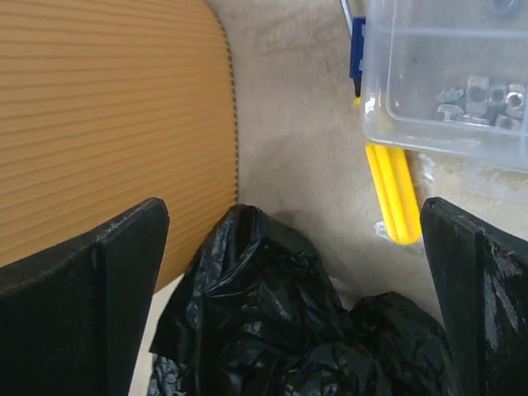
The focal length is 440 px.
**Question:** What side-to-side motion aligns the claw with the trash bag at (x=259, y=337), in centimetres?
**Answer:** Left by 1.9cm

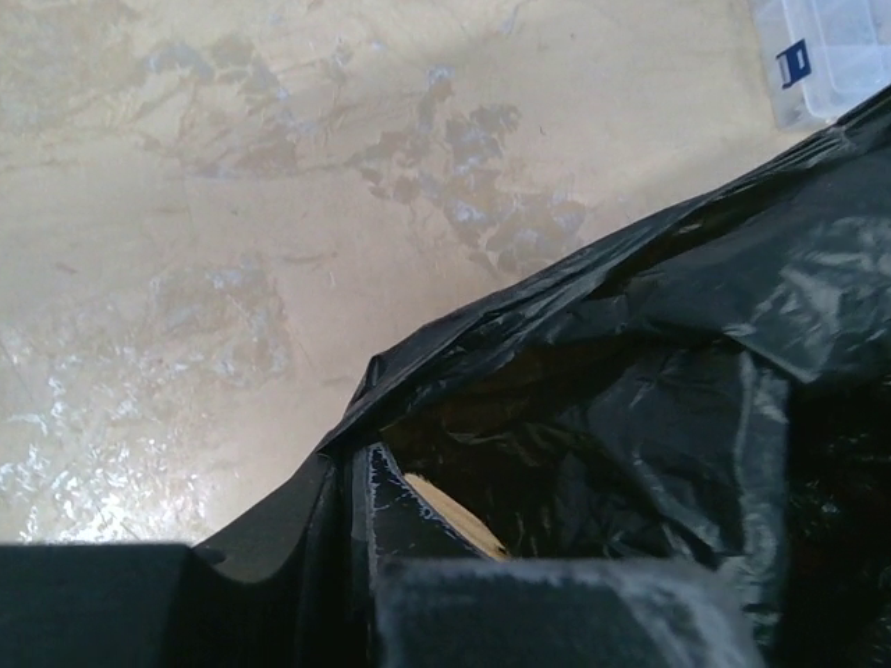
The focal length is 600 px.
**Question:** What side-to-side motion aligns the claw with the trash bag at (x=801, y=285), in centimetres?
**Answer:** Right by 9.7cm

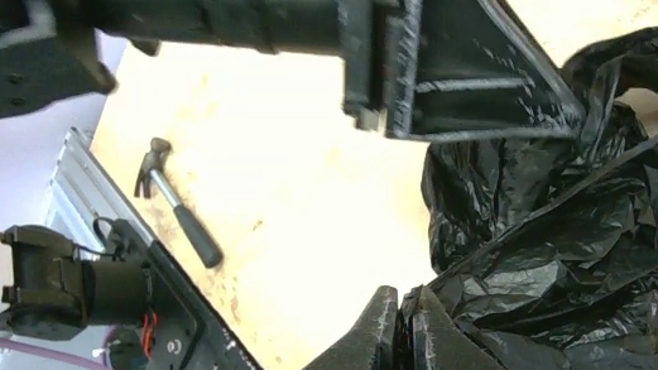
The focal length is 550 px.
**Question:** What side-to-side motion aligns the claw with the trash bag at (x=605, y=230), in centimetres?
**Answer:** Right by 7.9cm

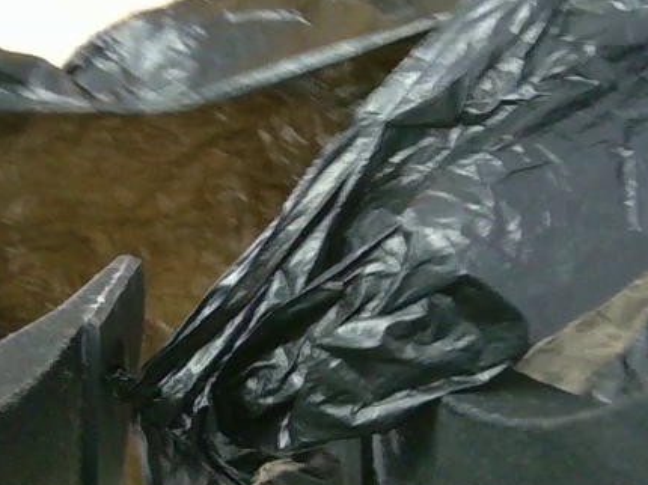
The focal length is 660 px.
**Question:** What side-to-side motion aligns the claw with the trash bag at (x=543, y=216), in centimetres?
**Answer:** Right by 4.6cm

